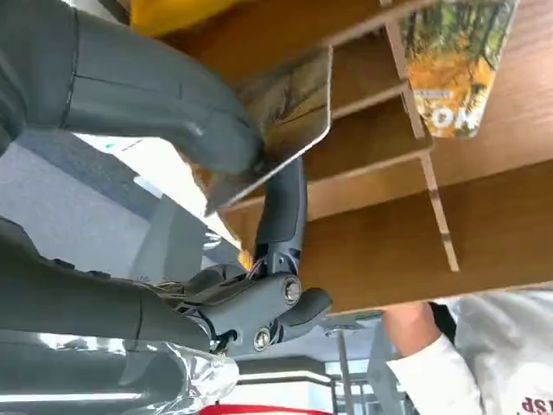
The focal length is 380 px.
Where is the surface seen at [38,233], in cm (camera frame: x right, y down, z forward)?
(-132.7, 14.7, 198.3)

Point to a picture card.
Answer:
(289, 104)

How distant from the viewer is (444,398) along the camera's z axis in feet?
2.231

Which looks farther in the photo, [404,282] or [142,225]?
[142,225]

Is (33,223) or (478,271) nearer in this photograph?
(478,271)

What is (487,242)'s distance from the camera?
7.29 inches

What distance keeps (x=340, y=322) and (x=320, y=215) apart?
3.555 metres

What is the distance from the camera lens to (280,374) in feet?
16.486

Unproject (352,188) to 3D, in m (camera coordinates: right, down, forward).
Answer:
(0.045, -0.011, 0.230)

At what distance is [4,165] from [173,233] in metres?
0.816

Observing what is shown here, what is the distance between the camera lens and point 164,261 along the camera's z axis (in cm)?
125.6

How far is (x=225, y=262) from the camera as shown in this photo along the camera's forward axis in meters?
2.356

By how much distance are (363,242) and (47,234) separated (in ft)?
7.232

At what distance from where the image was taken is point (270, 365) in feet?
16.783

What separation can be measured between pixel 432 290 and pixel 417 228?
3.8 cm

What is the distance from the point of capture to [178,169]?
320mm

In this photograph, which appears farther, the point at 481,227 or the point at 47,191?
the point at 47,191

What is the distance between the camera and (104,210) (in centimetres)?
177.7
